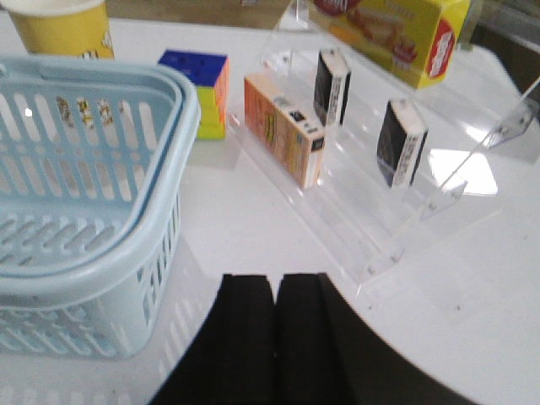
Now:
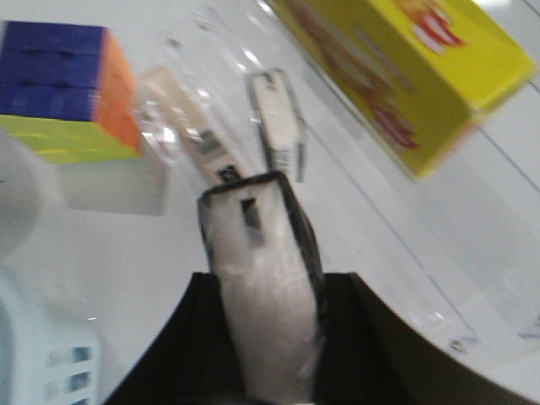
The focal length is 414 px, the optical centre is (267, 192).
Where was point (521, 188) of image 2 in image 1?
[493, 168]
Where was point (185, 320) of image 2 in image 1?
on the gripper
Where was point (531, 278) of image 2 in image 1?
[511, 219]
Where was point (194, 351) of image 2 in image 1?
on the gripper
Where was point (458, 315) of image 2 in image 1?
[458, 237]
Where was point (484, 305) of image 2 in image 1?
[477, 232]
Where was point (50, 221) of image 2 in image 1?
hidden
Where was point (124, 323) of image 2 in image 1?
[196, 226]
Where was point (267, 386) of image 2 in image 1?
out of view
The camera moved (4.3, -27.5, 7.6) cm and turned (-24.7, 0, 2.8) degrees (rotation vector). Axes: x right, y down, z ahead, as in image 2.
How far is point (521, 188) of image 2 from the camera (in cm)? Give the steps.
In image 1: (493, 168)
Lens distortion: small
With the camera's turn undone = (493, 168) rotated by (24.7, 0, -2.8) degrees = (518, -42)
Shift in y = -42 - 188 = -230 px
Pixels from centre = -42 - 192 = -234 px
Depth = (focal length * move down - pixels from centre * move ahead) / shift = (414 * (-27.5) - (-234) * 7.6) / (-230) = (-11385 - (-1778.4)) / (-230) = -9606.6 / (-230) = 41.8 cm
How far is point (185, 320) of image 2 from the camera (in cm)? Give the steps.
In image 1: it moves with the camera, so can't triangulate
Depth ~ 9.6 cm
